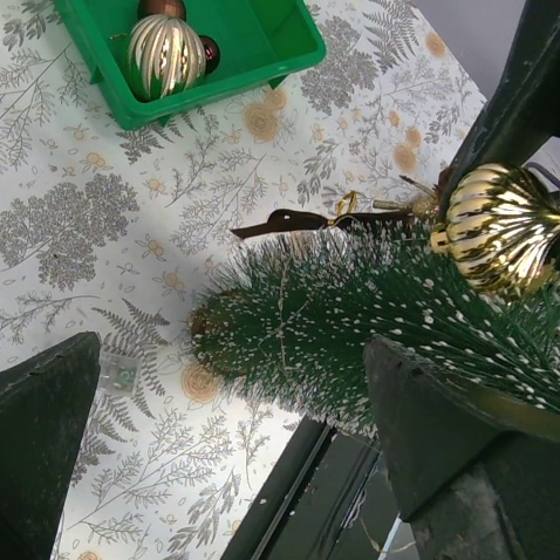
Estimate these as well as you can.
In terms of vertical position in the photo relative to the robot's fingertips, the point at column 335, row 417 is further down.
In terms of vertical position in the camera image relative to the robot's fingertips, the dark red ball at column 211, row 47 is further up.
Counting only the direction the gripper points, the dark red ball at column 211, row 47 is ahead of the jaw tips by 387 millimetres.
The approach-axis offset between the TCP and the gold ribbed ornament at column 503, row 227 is 8 millimetres.
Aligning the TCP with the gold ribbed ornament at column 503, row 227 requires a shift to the right.
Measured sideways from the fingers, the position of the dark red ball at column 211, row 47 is 24 millimetres to the left.
